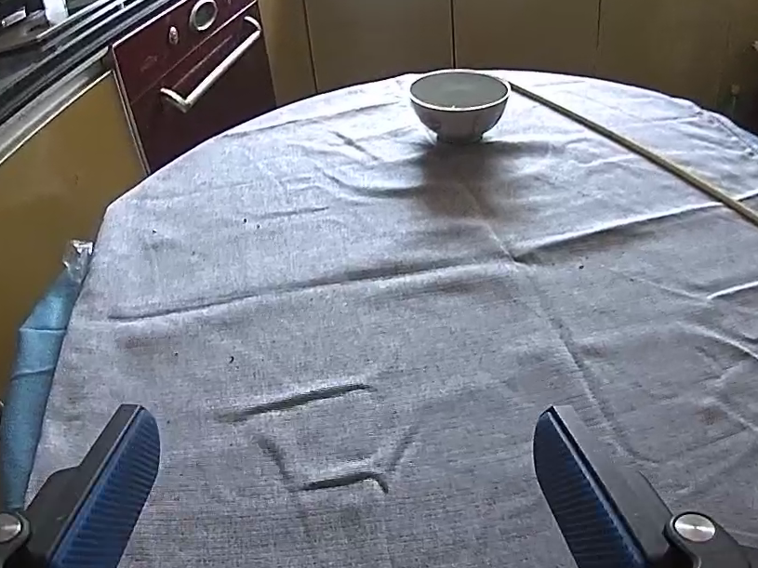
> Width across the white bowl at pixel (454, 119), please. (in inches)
about 3.9 inches
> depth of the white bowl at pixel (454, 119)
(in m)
about 0.590 metres
